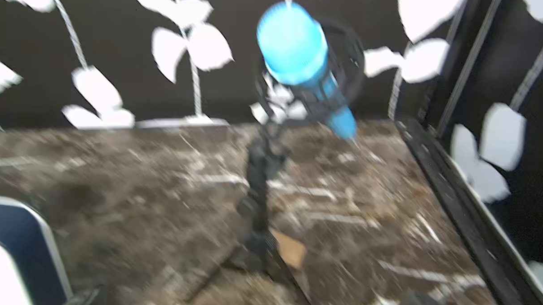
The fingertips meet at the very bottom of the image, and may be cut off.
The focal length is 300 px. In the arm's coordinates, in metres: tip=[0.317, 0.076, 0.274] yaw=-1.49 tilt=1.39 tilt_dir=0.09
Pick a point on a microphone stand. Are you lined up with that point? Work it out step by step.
Microphone stand: at (258, 188)
Spot straight below the gripper: below the picture
Error right in the picture ~ 0.003 m
Error up in the picture ~ 0.136 m
Picture right, in the arm's axes = (cos(yaw), sin(yaw)) = (cos(-1.49), sin(-1.49)) = (0.081, -0.997)
Picture up, in the arm's axes = (-sin(yaw), cos(yaw)) = (0.997, 0.081)
Move = error right * picture right + error up * picture up = 0.003 * (0.081, -0.997) + 0.136 * (0.997, 0.081) = (0.136, 0.008) m
New position = tip + move = (0.317, 0.076) + (0.136, 0.008) = (0.453, 0.084) m
Length of the move = sqrt(0.136**2 + 0.008**2) = 0.136 m
Lined up (within 0.02 m)? 0.136 >= 0.02, so no
